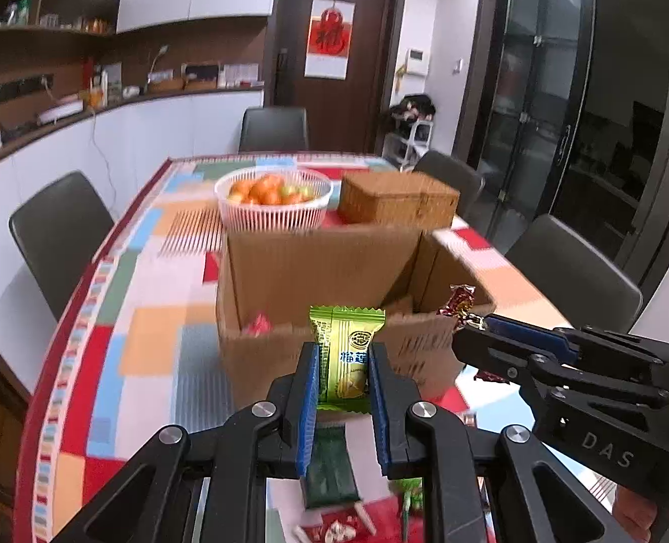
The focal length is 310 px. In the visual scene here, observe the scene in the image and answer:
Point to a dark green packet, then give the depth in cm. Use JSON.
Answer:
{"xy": [329, 469], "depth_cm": 24.2}

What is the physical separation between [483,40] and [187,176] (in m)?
1.846

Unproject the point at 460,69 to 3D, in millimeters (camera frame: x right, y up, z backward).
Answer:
(824, 1349, -1607)

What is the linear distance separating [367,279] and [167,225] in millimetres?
468

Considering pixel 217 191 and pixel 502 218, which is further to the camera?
pixel 502 218

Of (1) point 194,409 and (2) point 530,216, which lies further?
(2) point 530,216

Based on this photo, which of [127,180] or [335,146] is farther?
[335,146]

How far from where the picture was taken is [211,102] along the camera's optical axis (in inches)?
61.73

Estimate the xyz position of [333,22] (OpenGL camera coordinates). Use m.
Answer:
(-0.026, 1.877, -1.779)

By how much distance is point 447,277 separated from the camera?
0.316 meters

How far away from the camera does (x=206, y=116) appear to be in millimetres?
1610

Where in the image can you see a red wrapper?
(259, 324)

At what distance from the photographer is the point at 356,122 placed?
7.615 feet

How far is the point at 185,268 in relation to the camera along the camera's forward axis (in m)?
0.479

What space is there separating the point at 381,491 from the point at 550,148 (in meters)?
1.630

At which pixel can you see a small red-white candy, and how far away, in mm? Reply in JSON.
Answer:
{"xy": [332, 532], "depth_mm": 185}

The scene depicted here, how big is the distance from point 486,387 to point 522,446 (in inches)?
13.07

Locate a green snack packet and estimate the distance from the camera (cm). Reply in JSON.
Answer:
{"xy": [346, 349], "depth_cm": 12.1}

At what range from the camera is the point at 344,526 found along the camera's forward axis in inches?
7.46

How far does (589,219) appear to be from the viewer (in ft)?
5.110

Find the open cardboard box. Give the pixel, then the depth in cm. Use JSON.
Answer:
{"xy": [276, 349], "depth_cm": 20.2}

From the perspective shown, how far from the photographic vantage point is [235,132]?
5.646ft

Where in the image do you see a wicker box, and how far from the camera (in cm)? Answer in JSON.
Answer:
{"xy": [397, 197], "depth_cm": 59.4}
